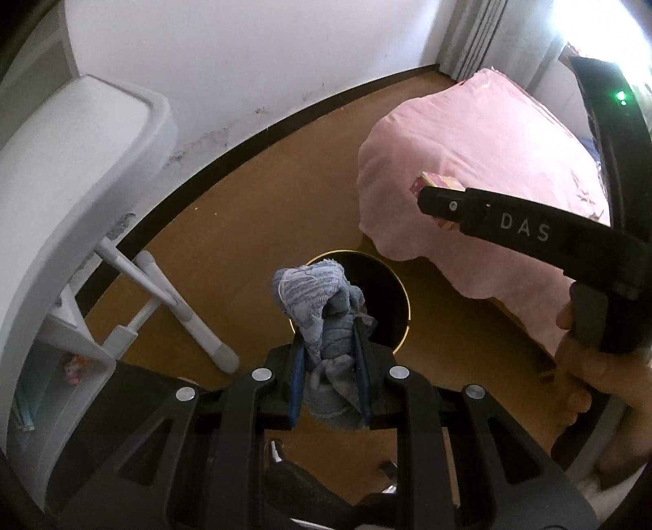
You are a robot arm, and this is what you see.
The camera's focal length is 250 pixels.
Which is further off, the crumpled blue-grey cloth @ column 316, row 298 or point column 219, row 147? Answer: point column 219, row 147
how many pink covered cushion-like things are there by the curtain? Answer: there is one pink covered thing by the curtain.
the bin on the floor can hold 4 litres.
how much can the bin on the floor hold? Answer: it can hold 4 litres.
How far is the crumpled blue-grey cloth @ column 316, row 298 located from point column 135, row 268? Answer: 50.6 cm
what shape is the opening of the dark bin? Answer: the bin's opening is round.
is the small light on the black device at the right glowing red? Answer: no, it's green.
